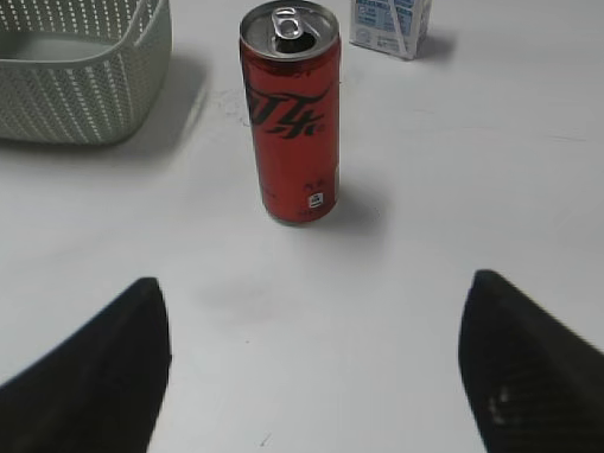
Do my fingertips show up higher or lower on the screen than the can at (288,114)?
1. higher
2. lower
2
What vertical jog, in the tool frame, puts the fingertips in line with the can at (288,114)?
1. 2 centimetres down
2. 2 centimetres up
1
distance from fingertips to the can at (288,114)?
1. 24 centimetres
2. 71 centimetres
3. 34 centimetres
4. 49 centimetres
1
